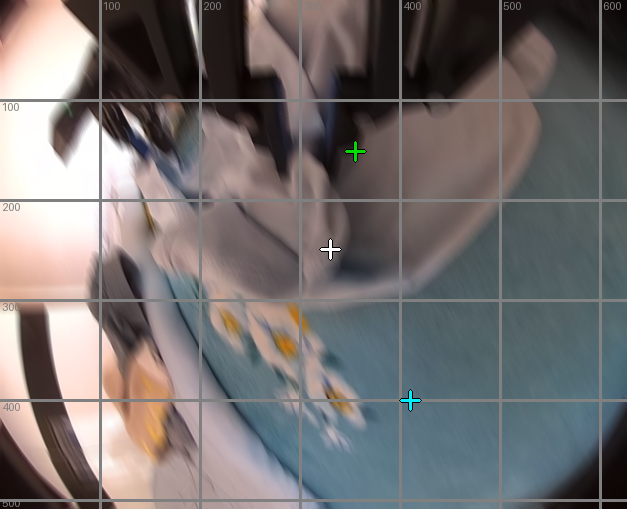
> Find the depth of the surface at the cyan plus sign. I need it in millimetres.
121 mm
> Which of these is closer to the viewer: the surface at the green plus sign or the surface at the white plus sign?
The surface at the white plus sign
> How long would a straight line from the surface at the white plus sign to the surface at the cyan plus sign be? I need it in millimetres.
119 mm
